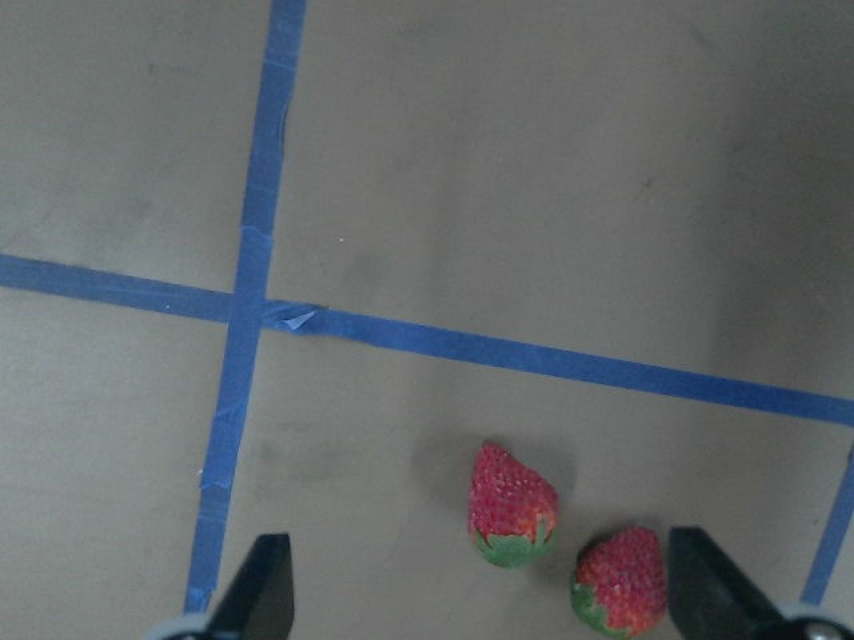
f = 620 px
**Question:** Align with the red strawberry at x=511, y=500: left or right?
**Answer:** That's right.

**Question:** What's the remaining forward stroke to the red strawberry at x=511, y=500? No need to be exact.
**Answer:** Looks like 3 cm.

